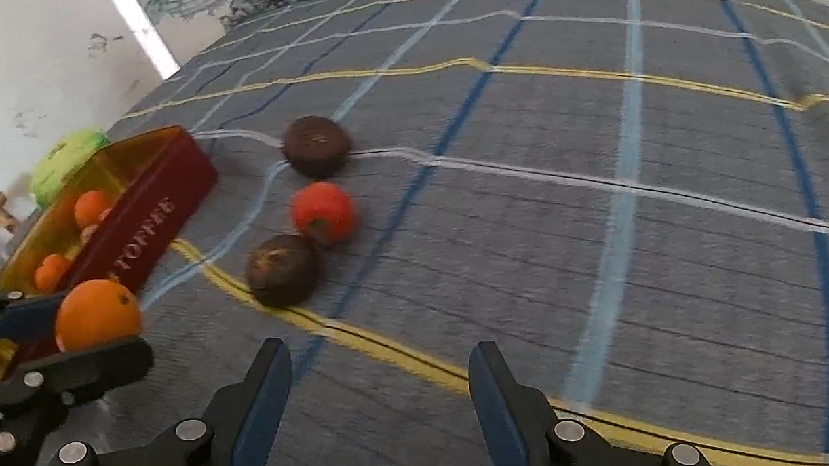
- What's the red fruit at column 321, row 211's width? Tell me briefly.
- Maybe 1.2 in.
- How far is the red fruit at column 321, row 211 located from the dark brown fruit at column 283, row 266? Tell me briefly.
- 1.2 in or so.
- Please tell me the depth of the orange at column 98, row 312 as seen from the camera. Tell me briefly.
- Estimated at 4.9 in.
